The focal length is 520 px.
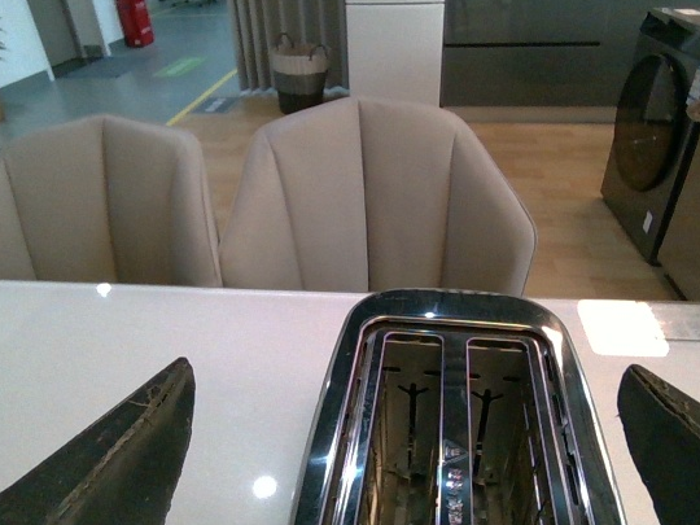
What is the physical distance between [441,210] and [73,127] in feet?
2.028

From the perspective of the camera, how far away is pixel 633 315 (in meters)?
0.639

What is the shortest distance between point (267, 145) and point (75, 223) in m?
0.350

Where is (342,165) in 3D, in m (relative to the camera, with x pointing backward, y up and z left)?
(-0.860, 0.161, 0.011)

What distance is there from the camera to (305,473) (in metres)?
0.255

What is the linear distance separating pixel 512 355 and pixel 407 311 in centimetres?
7.5

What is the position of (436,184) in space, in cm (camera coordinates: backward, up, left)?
(-86.2, 13.0, -14.5)

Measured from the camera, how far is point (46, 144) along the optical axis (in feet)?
2.762

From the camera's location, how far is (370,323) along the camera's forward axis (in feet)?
1.149

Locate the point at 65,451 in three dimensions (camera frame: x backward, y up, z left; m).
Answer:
(-0.073, -0.027, 0.040)

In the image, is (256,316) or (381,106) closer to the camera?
(256,316)

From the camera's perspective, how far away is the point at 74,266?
34.78 inches

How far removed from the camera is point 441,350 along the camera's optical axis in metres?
0.336

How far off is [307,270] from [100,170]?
376mm

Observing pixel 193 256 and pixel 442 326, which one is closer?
pixel 442 326

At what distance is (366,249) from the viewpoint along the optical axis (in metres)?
0.910

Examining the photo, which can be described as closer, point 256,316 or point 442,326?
point 442,326

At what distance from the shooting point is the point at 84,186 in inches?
33.62

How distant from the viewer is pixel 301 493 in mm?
246

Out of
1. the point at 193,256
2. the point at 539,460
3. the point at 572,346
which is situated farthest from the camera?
the point at 193,256

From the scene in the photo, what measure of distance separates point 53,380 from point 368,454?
48.0 centimetres

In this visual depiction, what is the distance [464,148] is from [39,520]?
2.759 ft

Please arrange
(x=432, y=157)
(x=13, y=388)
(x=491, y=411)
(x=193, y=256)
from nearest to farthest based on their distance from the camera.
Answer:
(x=491, y=411) → (x=13, y=388) → (x=193, y=256) → (x=432, y=157)
